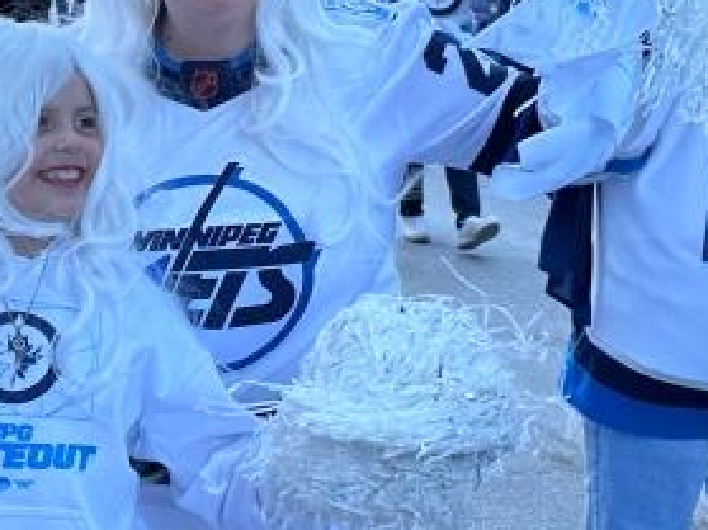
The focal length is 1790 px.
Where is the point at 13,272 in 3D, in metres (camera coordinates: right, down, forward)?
(-0.40, 0.01, 2.10)

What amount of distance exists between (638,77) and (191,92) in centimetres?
59

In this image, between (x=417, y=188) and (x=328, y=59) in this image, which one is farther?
(x=417, y=188)

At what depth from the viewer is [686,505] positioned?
8.94 ft

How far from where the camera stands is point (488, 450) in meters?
1.78

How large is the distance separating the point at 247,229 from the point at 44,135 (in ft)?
0.96

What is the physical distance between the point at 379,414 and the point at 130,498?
1.60 feet

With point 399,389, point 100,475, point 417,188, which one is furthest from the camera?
point 417,188

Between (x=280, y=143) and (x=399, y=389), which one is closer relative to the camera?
(x=399, y=389)

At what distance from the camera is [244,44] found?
7.60ft

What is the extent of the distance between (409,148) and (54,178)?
20.6 inches

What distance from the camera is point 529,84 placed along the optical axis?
7.87ft

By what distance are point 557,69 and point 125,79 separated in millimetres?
568

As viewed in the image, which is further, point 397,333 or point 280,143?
point 280,143

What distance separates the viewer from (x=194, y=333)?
7.29ft

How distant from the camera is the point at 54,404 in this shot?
81.5 inches

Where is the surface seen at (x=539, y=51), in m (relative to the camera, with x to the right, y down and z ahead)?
(0.25, -0.28, 2.36)

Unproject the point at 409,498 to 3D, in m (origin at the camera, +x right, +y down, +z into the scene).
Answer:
(0.05, 0.23, 1.77)

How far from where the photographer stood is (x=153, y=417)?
2.13 metres

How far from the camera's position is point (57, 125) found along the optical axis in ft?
6.90

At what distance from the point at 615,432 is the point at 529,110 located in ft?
1.95

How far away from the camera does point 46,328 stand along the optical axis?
82.6 inches

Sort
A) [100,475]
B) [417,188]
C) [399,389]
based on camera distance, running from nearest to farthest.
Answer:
[399,389], [100,475], [417,188]
